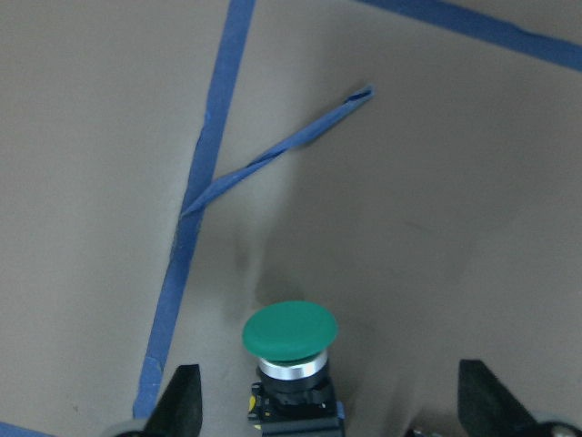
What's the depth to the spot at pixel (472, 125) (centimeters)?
17.7
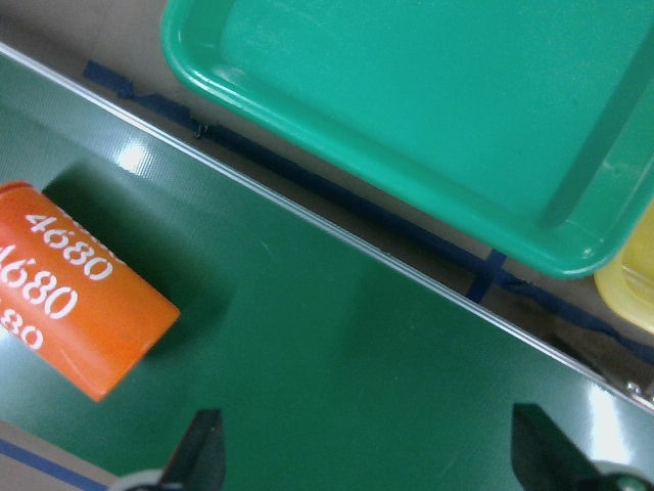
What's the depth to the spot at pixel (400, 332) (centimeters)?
20.7
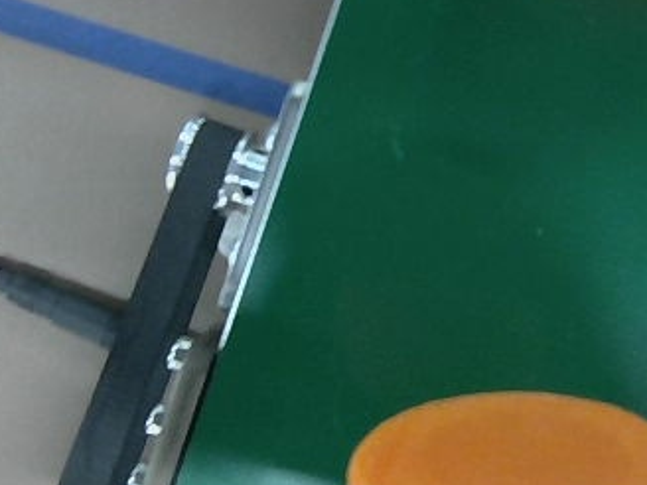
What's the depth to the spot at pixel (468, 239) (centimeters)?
18.0
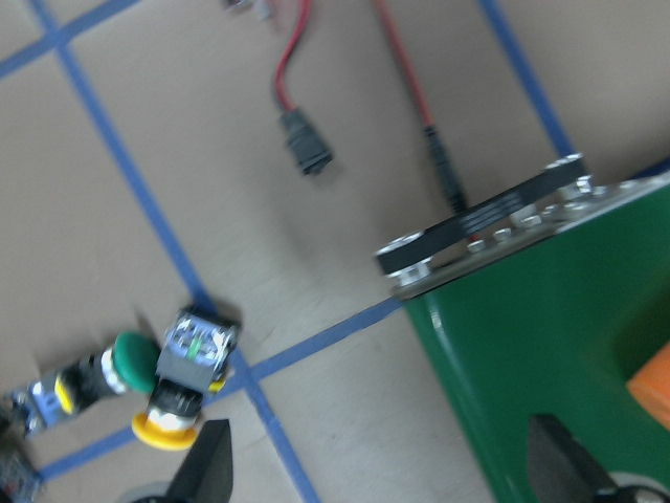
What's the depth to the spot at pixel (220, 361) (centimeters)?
29.2
